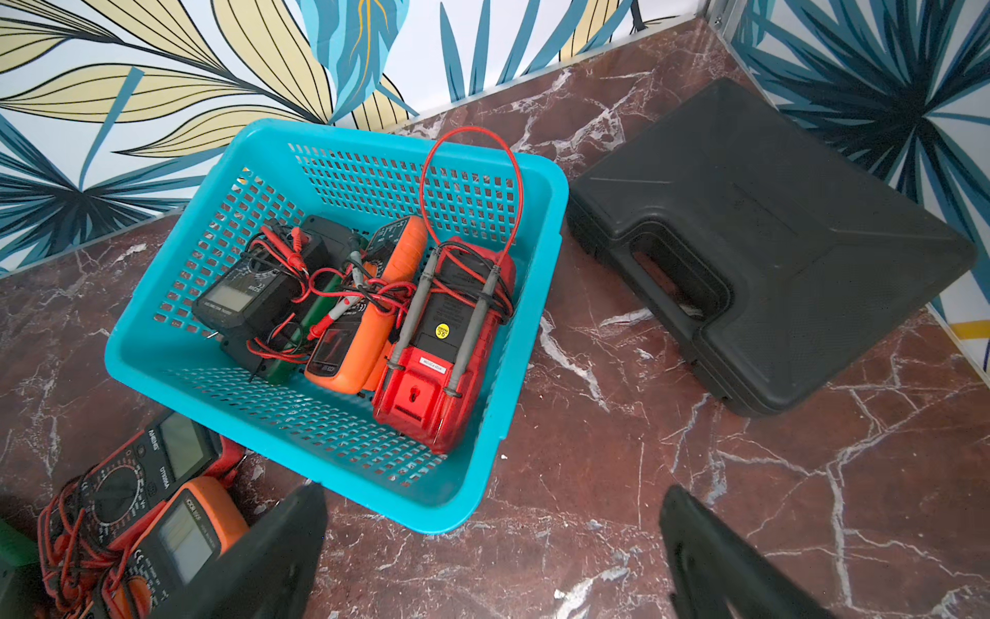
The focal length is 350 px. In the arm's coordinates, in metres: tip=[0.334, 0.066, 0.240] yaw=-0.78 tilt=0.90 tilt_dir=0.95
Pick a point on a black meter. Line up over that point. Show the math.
Black meter: pixel (251, 290)
Spot straight below the gripper: (537, 484)
Gap right in the picture ≈ -0.249 m
Gap up in the picture ≈ 0.148 m
Picture right, in the arm's axes = (cos(yaw), sin(yaw)) = (cos(-0.78), sin(-0.78)) = (0.711, -0.703)
Picture up, in the arm's axes = (-sin(yaw), cos(yaw)) = (0.703, 0.711)
Move = gap right × picture right + gap up × picture up = -0.249 × (0.711, -0.703) + 0.148 × (0.703, 0.711) = (-0.073, 0.280) m
Target = tip + move = (0.334, 0.066) + (-0.073, 0.280) = (0.261, 0.346) m
Distance to move = √((-0.073)² + 0.280²) = 0.289 m
Lined up before moving (within 0.02 m)? 0.289 ≥ 0.02, so no
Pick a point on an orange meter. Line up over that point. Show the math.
Orange meter: pixel (364, 331)
Spot straight below the gripper: (537, 484)
Gap right in the picture ≈ -0.138 m
Gap up in the picture ≈ 0.110 m
Picture right, in the arm's axes = (cos(yaw), sin(yaw)) = (cos(-0.78), sin(-0.78)) = (0.711, -0.703)
Picture up, in the arm's axes = (-sin(yaw), cos(yaw)) = (0.703, 0.711)
Move = gap right × picture right + gap up × picture up = -0.138 × (0.711, -0.703) + 0.110 × (0.703, 0.711) = (-0.021, 0.175) m
Target = tip + move = (0.334, 0.066) + (-0.021, 0.175) = (0.313, 0.241) m
Distance to move = √((-0.021)² + 0.175²) = 0.176 m
Lined up before moving (within 0.02 m)? 0.176 ≥ 0.02, so no
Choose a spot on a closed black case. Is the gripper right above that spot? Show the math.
Closed black case: pixel (777, 241)
Spot straight below the gripper: (537, 484)
Gap right in the picture ≈ 0.194 m
Gap up in the picture ≈ 0.161 m
Picture right, in the arm's axes = (cos(yaw), sin(yaw)) = (cos(-0.78), sin(-0.78)) = (0.711, -0.703)
Picture up, in the arm's axes = (-sin(yaw), cos(yaw)) = (0.703, 0.711)
Move = gap right × picture right + gap up × picture up = 0.194 × (0.711, -0.703) + 0.161 × (0.703, 0.711) = (0.251, -0.022) m
Target = tip + move = (0.334, 0.066) + (0.251, -0.022) = (0.585, 0.044) m
Distance to move = √(0.251² + (-0.022)²) = 0.252 m
Lined up (within 0.02 m)? 0.252 ≥ 0.02, so no
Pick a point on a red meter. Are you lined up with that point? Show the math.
Red meter: pixel (444, 349)
Spot straight below the gripper: (537, 484)
Gap right in the picture ≈ -0.072 m
Gap up in the picture ≈ 0.099 m
Picture right, in the arm's axes = (cos(yaw), sin(yaw)) = (cos(-0.78), sin(-0.78)) = (0.711, -0.703)
Picture up, in the arm's axes = (-sin(yaw), cos(yaw)) = (0.703, 0.711)
Move = gap right × picture right + gap up × picture up = -0.072 × (0.711, -0.703) + 0.099 × (0.703, 0.711) = (0.018, 0.121) m
Target = tip + move = (0.334, 0.066) + (0.018, 0.121) = (0.352, 0.187) m
Distance to move = √(0.018² + 0.121²) = 0.122 m
Lined up (within 0.02 m)? 0.122 ≥ 0.02, so no
